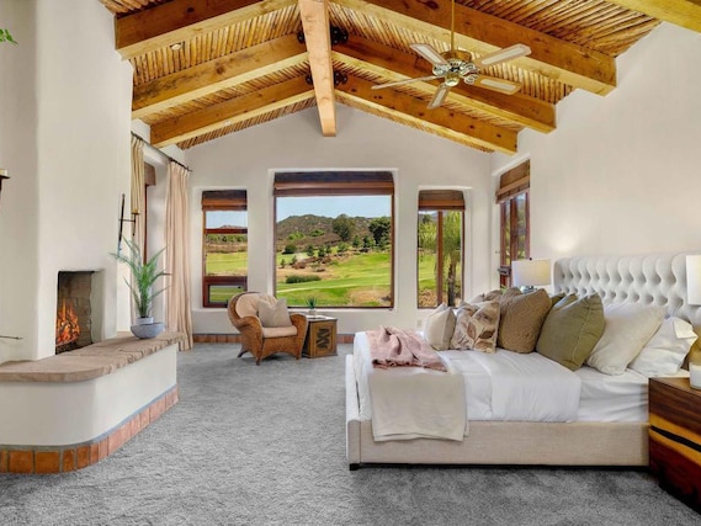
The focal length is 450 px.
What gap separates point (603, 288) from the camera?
3.72 m

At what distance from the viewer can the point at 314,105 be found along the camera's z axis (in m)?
6.73

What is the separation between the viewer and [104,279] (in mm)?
3456

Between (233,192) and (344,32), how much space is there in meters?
3.15

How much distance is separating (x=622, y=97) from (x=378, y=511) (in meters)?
3.51

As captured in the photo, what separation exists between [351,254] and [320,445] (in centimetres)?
454

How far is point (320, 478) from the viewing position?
243 cm

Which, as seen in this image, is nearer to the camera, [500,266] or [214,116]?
[214,116]

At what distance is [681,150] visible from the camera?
9.74ft

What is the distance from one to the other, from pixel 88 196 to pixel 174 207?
286 centimetres

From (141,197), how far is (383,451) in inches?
156

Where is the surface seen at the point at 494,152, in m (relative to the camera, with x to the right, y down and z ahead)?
(2.13, -1.65, 6.71)

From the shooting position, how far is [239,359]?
5471mm

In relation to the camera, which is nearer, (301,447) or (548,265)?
(301,447)

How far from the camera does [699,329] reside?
2693 mm

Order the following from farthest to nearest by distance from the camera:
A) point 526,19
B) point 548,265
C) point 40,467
point 548,265
point 526,19
point 40,467

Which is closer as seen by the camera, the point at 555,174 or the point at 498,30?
the point at 498,30

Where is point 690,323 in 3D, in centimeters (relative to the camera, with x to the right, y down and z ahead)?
(203, 36, 275)

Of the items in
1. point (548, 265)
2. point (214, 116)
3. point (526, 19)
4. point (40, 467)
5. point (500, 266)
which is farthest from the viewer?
point (500, 266)

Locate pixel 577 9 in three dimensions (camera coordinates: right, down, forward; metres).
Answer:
(1.65, -1.85, 3.32)

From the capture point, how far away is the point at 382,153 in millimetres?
6804

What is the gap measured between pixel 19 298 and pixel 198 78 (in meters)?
2.88

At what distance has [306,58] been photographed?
4821 millimetres
